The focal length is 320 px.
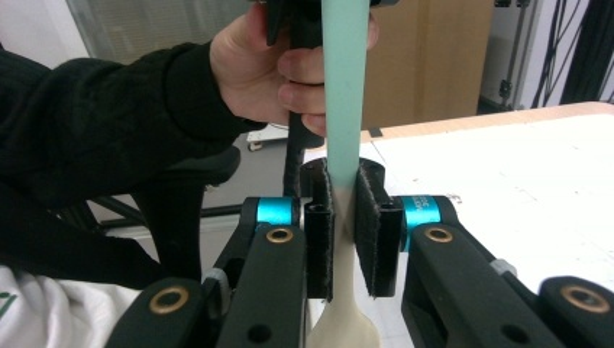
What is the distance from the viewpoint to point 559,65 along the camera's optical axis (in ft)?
3.562

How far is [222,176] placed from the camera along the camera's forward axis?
0.396 metres

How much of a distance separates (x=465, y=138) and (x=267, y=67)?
0.367 meters

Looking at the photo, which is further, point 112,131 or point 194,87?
point 112,131

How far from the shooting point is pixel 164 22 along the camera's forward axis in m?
2.319

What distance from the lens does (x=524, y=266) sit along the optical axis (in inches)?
10.08

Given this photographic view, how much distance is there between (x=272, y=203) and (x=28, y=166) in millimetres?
334

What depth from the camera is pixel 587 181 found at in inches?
13.73

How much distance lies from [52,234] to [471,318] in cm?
37.9

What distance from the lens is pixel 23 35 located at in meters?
1.767

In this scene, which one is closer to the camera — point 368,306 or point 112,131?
point 368,306

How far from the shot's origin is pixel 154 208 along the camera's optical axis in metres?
0.431

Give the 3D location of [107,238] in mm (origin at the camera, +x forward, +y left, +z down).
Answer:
(385, 246, 80)

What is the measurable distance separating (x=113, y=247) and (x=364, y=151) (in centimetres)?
35.7

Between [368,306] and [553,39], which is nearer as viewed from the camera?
[368,306]

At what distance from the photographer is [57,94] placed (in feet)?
0.977

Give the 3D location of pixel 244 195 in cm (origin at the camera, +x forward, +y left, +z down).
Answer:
(159.8, 31.9, 11.0)
